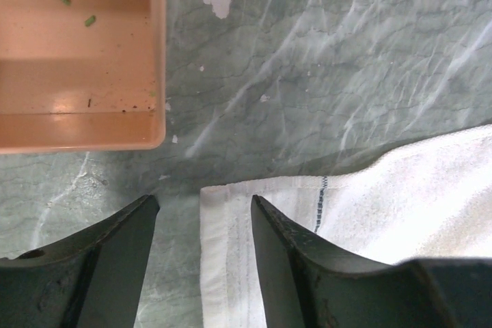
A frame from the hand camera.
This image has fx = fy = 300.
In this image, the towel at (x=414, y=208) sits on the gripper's right.
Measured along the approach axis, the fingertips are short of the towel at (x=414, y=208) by 12 mm.
